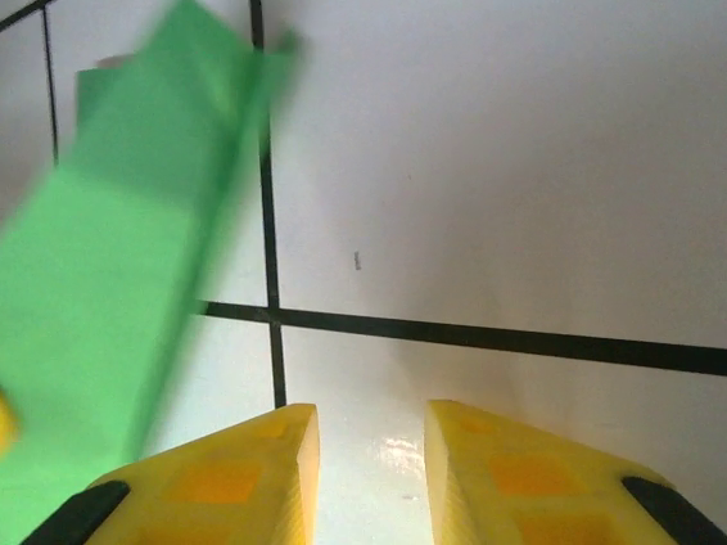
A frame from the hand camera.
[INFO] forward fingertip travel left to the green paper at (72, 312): 4.2 cm
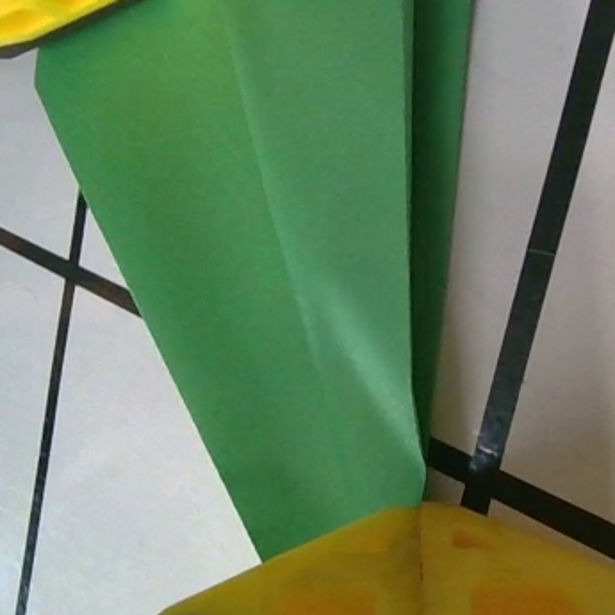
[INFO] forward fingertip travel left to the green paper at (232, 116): 4.6 cm
